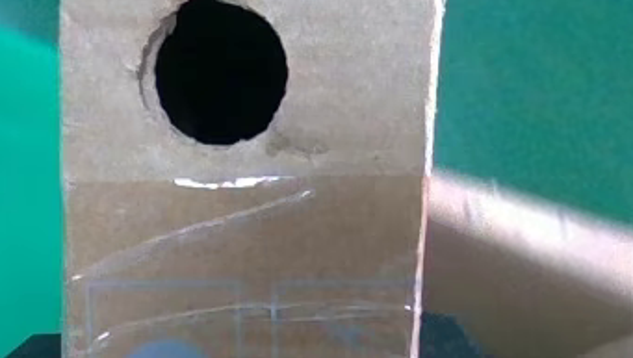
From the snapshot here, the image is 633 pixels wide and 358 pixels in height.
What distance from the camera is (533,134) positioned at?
0.601 metres

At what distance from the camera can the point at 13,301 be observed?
0.523m

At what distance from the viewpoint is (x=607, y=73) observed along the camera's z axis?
62.0cm

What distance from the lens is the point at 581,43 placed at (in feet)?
2.053

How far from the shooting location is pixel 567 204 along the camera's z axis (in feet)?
1.939

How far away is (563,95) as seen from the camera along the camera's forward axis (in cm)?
61.2

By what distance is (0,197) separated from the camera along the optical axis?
1.782 feet

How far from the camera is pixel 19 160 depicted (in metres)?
0.553

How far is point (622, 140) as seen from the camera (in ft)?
1.989
